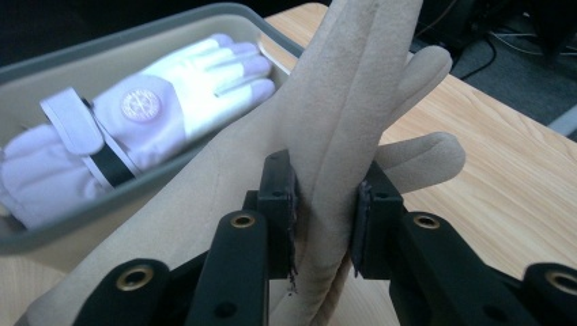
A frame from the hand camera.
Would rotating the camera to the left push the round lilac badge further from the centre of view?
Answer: no
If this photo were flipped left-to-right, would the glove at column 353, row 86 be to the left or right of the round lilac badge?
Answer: left
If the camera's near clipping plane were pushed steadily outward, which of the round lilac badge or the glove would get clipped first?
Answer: the glove
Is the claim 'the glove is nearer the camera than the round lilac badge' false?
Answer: no
